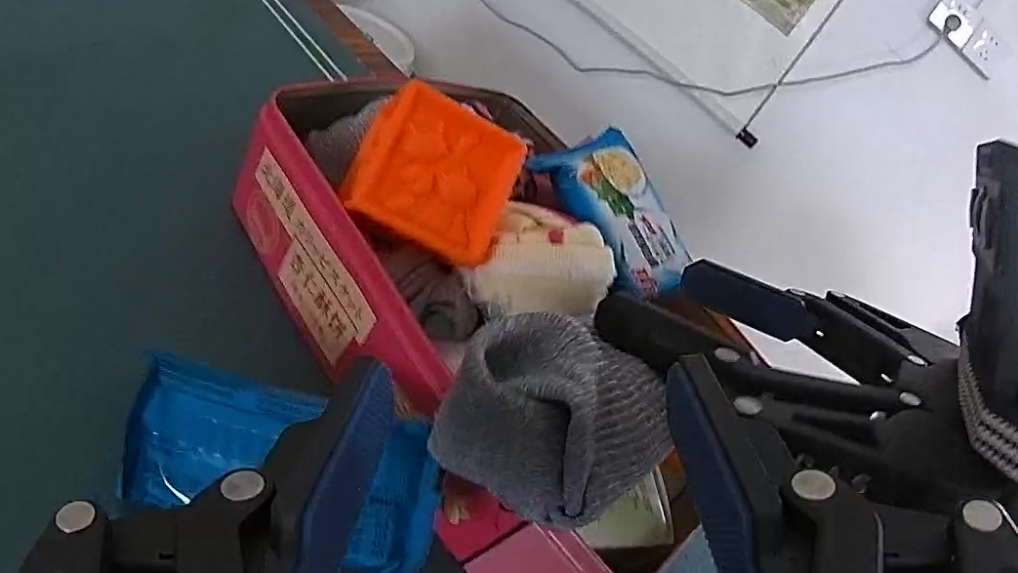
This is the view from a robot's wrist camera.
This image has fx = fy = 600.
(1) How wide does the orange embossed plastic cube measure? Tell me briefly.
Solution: Close to 6.0 cm.
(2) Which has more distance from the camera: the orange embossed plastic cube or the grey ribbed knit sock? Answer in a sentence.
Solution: I think the orange embossed plastic cube.
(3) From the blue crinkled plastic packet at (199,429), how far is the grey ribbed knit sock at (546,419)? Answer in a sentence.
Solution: My estimate is 10.8 cm.
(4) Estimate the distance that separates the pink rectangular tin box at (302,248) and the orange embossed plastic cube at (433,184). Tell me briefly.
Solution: roughly 6.1 cm
